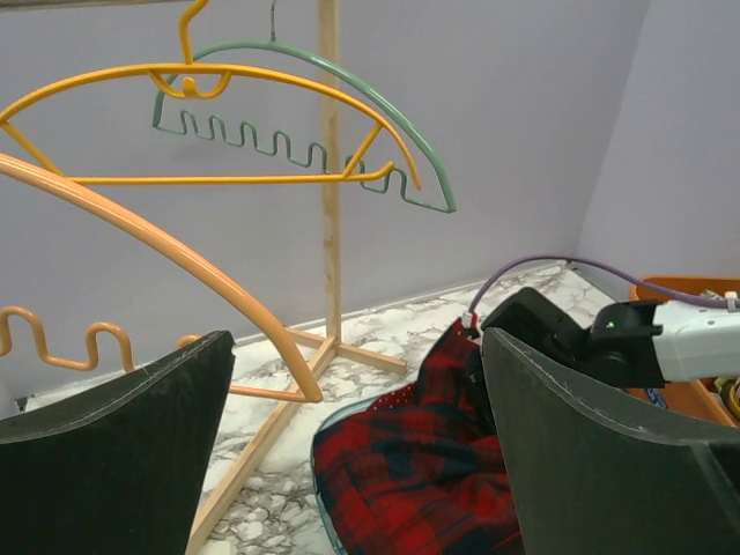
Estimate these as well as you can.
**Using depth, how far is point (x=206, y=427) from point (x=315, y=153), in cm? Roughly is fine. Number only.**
65

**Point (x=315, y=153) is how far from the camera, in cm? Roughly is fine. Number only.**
73

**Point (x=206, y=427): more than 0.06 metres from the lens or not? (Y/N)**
Y

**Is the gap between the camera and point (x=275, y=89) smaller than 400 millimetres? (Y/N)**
N

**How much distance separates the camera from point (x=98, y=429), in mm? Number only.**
80

